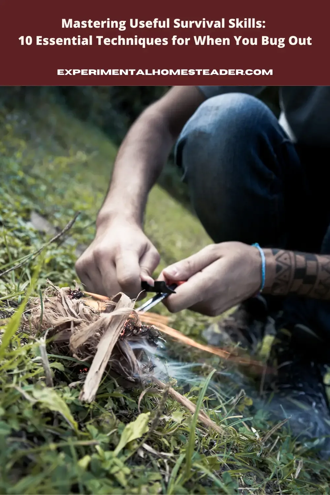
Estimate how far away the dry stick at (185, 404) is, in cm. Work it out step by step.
Endpoints: (153, 376), (222, 434)
Physical span ≈ 7.3 cm
Span in the image = √((222 - 153)² + (434 - 376)²) = 90 px
Focal length ≈ 540 px
Distance from the camera = focal length · physical span / span in the image = 540 · 7.3 / 90 = 43.8 cm
